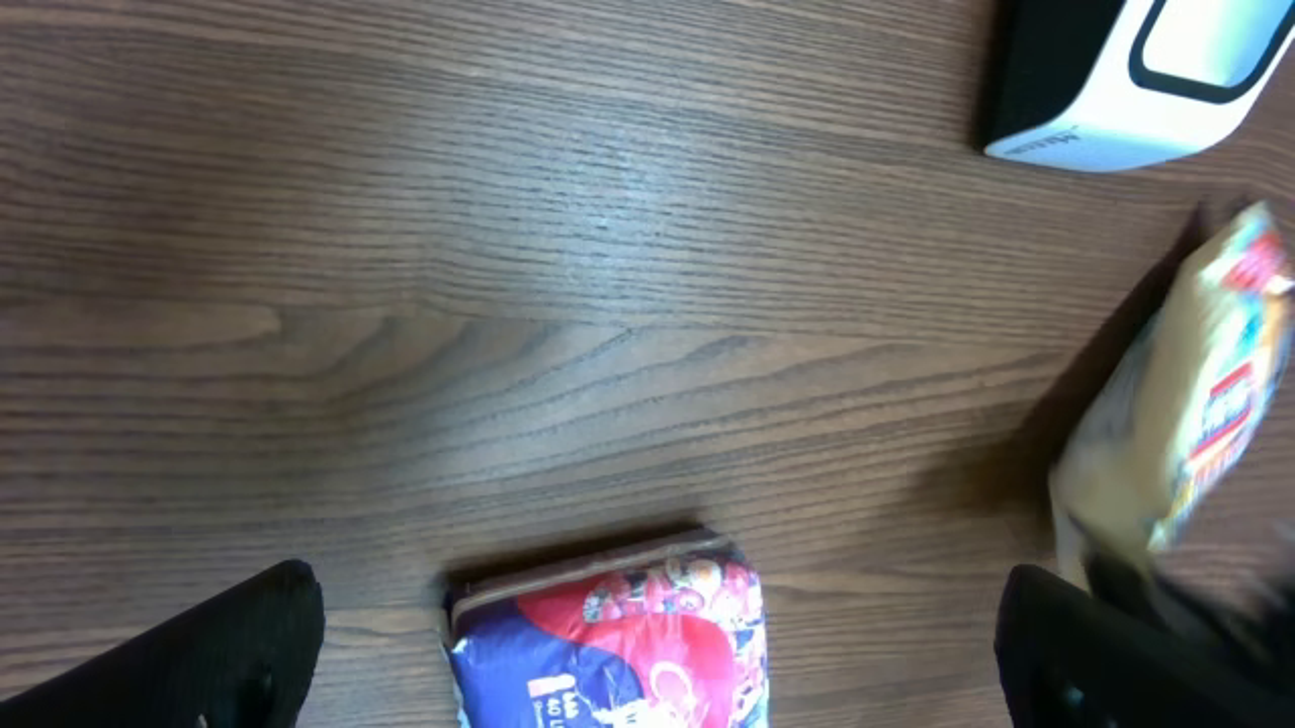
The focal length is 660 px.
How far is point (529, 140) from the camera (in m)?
0.249
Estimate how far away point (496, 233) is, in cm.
25.3
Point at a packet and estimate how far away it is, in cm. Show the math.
Pixel: (614, 638)
Endpoints: (448, 629), (763, 629)
Size in the image = 763 − 448 = 315 px
Actual size ≈ 12.2 cm
Depth = focal length × actual size ÷ size in the image = 660 × 12.2 ÷ 315 = 25.6 cm
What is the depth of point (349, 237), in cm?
23.8
